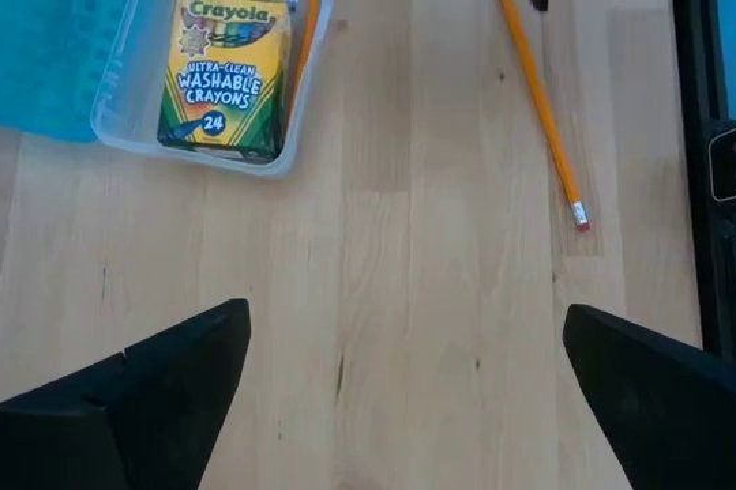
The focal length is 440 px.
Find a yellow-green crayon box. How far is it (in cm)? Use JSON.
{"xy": [222, 120], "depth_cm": 27.3}
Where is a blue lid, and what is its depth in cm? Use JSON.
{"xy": [19, 55], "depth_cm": 31.3}
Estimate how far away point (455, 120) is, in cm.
30.6
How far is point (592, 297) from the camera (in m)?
0.284
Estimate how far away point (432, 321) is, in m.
0.285
